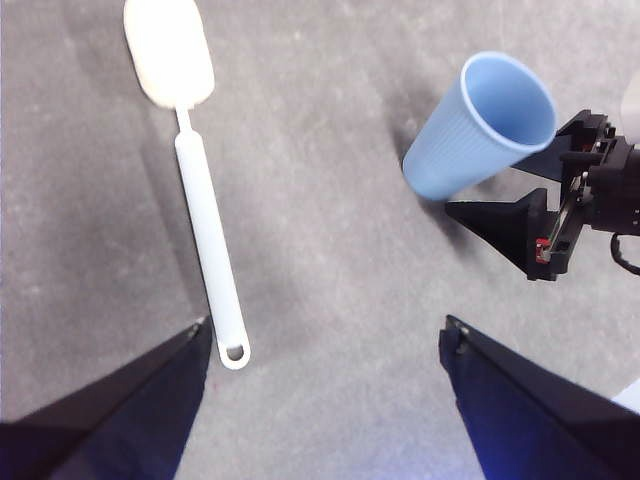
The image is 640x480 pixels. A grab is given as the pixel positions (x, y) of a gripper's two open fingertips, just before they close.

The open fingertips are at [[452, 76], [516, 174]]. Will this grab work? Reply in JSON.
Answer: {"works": true}

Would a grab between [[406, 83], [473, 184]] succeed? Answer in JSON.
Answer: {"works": false, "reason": "slips"}

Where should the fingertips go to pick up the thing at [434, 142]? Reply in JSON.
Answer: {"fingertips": [[443, 81], [526, 166]]}

